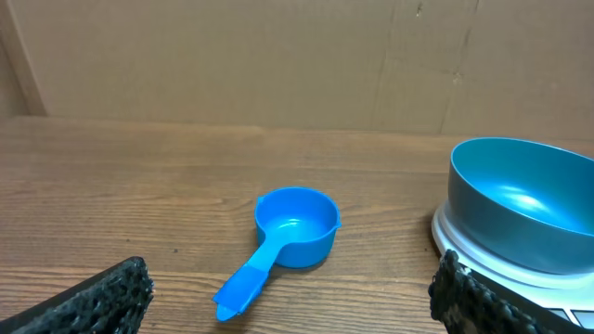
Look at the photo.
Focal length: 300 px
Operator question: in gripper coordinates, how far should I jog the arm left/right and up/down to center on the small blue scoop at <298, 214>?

right: 0.1 cm, down: 13.2 cm

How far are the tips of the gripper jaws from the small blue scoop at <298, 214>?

25.7 cm

